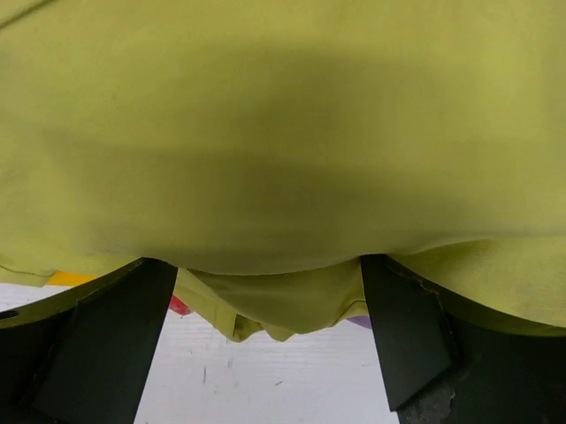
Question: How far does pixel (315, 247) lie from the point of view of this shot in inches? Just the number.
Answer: 4.5

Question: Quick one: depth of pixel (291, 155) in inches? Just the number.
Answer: 4.0

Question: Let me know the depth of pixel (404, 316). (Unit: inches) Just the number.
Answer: 4.0

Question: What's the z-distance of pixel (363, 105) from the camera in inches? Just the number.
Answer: 3.9

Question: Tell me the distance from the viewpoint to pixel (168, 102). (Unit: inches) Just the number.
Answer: 3.9

